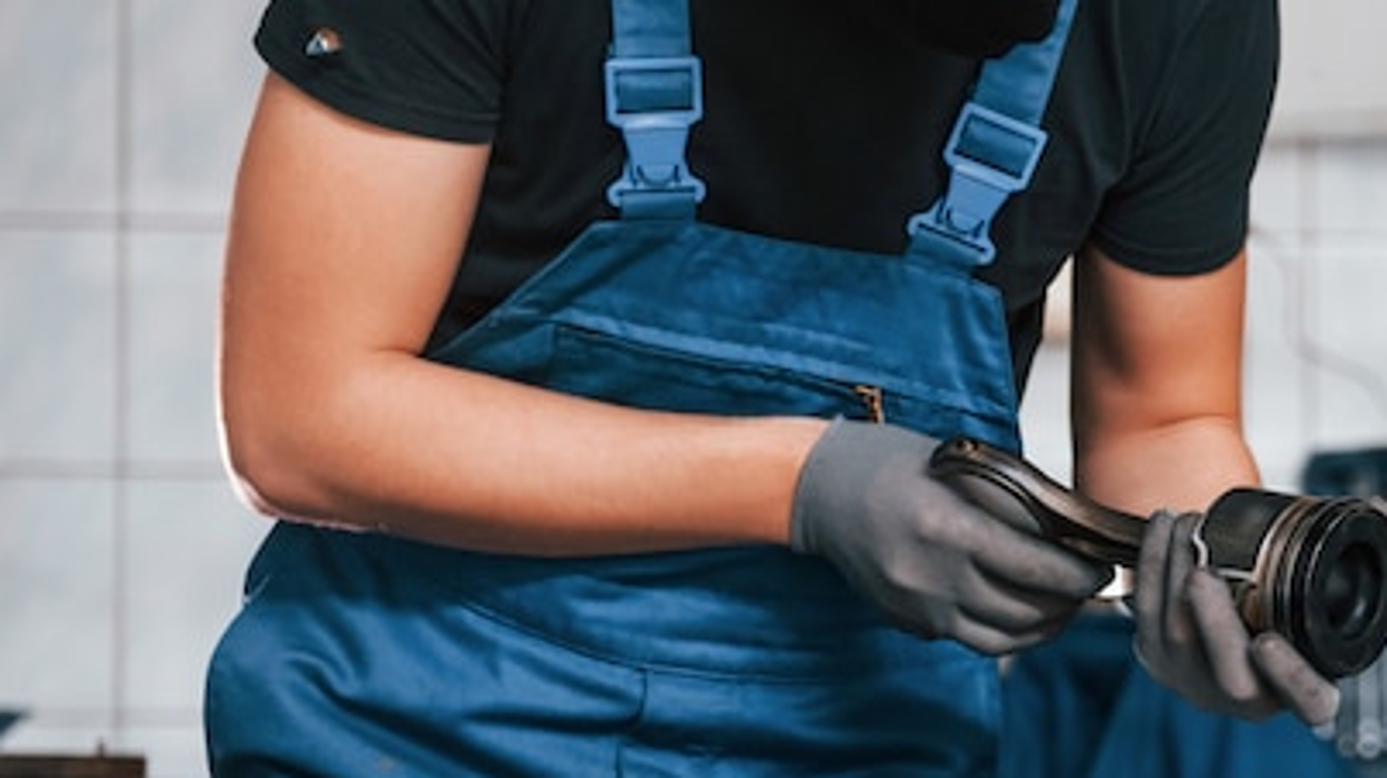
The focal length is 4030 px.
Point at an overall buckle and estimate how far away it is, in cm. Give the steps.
Pixel: (979, 184)
Opposite edges: (941, 256), (1010, 118)
Size in pixels = √((1010 - 941)² + (256 - 118)²) = 154 px
True size ≈ 7.7 cm
Distance from the camera = focal length × true size / size in pixels = 4030 × 7.7 / 154 = 201.5 cm
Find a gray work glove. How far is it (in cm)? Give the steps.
Pixel: (934, 545)
Opposite edges: (803, 466), (1068, 621)
Size in pixels = √((1068 - 803)² + (621 - 466)²) = 307 px
True size ≈ 14.5 cm
Distance from the camera = focal length × true size / size in pixels = 4030 × 14.5 / 307 = 190.3 cm
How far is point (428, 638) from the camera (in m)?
2.01
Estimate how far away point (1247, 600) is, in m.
1.82
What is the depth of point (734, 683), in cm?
201.9
